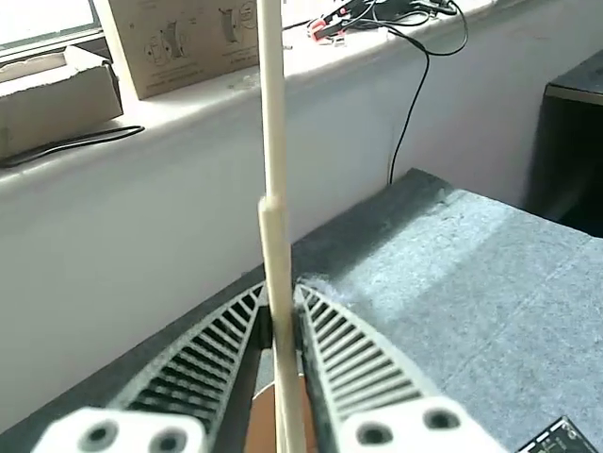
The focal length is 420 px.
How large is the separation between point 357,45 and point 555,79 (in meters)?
0.811

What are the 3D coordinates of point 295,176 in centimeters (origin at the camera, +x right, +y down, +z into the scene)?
(-0.8, -7.3, 60.8)

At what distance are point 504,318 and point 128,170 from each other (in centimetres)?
45.6

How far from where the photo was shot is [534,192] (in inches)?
54.09

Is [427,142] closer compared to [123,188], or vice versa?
[123,188]

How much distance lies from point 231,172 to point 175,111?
0.360 ft

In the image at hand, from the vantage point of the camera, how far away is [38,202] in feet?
1.273

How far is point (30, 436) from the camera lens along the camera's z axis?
1.495 ft

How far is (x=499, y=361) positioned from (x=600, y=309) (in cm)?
15.3

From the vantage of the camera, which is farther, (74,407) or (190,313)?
(190,313)

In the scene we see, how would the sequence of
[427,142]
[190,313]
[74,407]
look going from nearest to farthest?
[74,407]
[190,313]
[427,142]

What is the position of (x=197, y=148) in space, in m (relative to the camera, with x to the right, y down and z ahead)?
(-0.117, -0.088, 0.481)

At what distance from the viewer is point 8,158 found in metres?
0.366

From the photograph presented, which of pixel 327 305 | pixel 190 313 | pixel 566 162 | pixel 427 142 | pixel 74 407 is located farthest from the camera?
pixel 566 162

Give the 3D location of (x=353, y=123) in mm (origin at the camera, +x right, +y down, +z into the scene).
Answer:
(80, -157, 647)

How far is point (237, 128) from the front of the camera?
1.660 feet

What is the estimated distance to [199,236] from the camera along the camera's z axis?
1.763 ft

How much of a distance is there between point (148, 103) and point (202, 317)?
275 millimetres

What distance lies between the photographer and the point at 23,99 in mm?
351

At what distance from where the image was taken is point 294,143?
0.580 metres

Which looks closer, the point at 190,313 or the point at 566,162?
the point at 190,313

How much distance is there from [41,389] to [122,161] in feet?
0.902

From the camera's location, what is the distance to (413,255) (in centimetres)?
61.5
